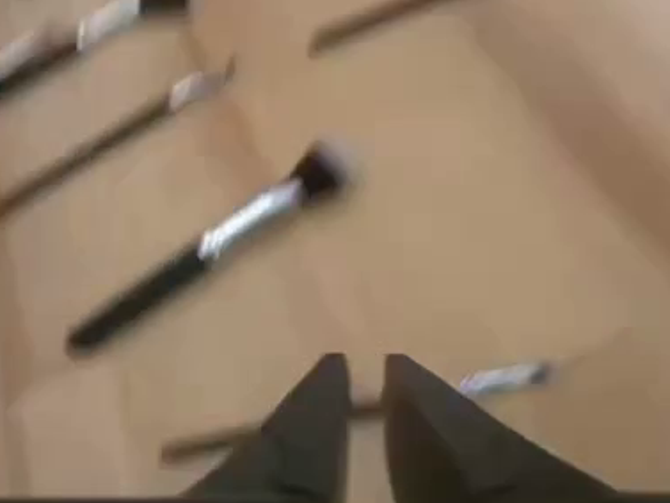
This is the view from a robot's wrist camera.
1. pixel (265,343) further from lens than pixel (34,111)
no
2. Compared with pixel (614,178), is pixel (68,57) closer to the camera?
no
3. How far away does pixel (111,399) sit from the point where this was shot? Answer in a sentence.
As far as I can tell, pixel (111,399) is 22 centimeters from the camera.
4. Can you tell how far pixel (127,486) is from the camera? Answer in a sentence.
Pixel (127,486) has a depth from the camera of 21 centimeters.
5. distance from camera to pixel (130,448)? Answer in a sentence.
The distance between the lens and pixel (130,448) is 21 centimeters.
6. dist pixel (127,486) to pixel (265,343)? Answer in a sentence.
The distance from pixel (127,486) to pixel (265,343) is 7 centimeters.
